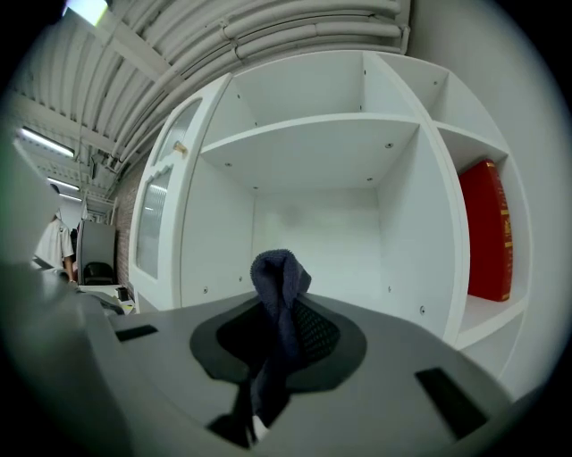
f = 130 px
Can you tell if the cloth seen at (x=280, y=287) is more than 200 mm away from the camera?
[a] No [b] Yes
a
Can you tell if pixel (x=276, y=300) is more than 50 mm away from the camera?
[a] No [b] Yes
b
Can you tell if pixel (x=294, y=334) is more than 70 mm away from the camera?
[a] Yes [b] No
a
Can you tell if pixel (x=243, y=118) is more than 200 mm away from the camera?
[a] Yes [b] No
a
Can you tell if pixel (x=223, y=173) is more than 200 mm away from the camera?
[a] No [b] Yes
b
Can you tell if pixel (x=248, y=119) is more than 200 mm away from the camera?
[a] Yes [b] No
a
